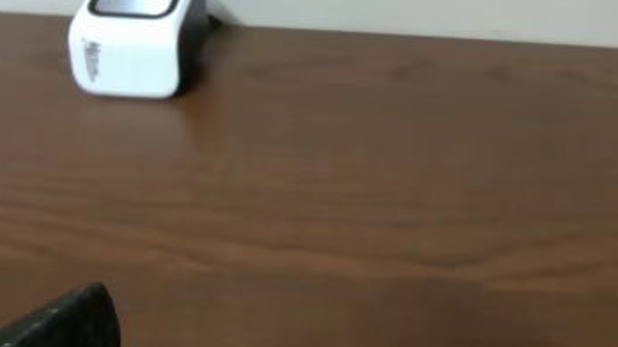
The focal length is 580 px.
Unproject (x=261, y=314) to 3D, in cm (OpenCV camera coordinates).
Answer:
(-2.3, 7.1, 30.9)

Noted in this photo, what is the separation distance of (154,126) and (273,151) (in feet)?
0.32

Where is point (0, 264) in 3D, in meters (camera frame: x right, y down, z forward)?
(-0.167, 0.049, 0.348)

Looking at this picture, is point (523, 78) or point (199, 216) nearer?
point (199, 216)

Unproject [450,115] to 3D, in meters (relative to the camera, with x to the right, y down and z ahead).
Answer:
(0.115, -0.047, 0.454)

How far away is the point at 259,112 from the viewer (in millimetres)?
469

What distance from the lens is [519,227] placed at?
34.8cm

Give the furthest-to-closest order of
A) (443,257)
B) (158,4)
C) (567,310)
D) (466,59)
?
(466,59), (158,4), (443,257), (567,310)

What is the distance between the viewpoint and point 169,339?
0.30m

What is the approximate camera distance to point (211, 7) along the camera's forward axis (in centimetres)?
60.9

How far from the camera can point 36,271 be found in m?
0.34

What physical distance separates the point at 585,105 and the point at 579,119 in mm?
27

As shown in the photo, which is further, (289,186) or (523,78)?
(523,78)

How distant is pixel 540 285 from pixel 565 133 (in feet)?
0.55

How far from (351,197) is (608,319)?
16.9 cm

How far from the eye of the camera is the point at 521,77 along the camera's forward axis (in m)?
0.51

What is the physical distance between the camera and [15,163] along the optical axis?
426 mm

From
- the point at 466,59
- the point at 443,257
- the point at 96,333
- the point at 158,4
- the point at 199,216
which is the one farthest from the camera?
the point at 466,59

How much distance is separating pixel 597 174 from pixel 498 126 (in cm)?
8.6

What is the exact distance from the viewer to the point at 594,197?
367mm

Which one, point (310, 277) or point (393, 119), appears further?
point (393, 119)

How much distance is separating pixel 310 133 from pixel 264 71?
0.11 m

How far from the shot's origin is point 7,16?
63.9 centimetres
